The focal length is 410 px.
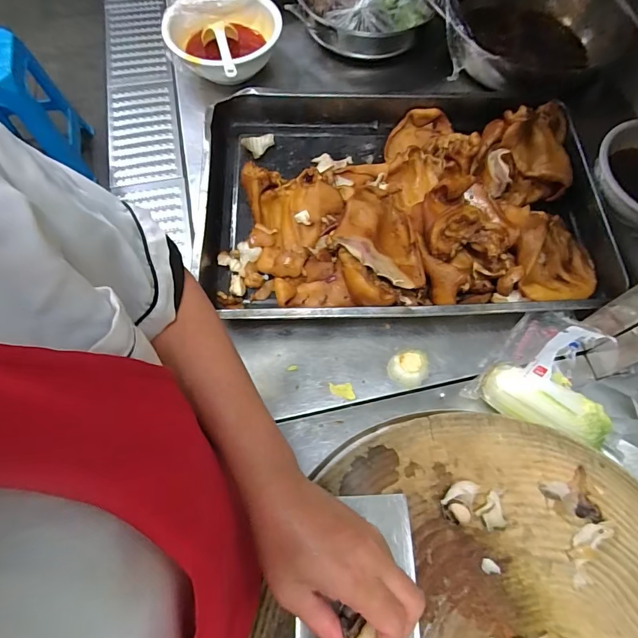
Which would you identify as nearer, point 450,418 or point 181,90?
point 450,418

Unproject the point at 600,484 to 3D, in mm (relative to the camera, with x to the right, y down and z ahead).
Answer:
(287, 169, 405)

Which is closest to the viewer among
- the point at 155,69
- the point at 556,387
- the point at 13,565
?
the point at 13,565

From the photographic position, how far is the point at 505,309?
20.57 inches

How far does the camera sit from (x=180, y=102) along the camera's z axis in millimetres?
765

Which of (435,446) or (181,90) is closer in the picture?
(435,446)

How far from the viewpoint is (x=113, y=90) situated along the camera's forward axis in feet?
7.039

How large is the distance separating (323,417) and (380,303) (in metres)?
0.162

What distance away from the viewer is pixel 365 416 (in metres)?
0.518

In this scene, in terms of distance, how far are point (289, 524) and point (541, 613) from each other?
283mm

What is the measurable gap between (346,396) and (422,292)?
0.179 m

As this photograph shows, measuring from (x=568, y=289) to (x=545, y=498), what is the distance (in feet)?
0.955

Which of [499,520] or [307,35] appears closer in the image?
[499,520]

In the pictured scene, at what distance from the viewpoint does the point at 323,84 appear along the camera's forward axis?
78.8 centimetres

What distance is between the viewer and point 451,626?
14.34 inches

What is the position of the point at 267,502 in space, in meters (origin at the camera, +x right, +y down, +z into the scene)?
(-0.035, 0.126, 0.277)

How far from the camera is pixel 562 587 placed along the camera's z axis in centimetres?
37.7

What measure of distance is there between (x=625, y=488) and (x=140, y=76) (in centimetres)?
254.1

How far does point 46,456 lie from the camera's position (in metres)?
0.150

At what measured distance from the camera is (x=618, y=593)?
0.374 m

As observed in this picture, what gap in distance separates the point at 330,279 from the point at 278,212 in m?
0.135

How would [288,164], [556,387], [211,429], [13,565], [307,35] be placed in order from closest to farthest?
[13,565]
[211,429]
[556,387]
[288,164]
[307,35]

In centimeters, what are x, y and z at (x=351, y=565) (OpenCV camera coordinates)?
(2.0, 15.3, 24.9)
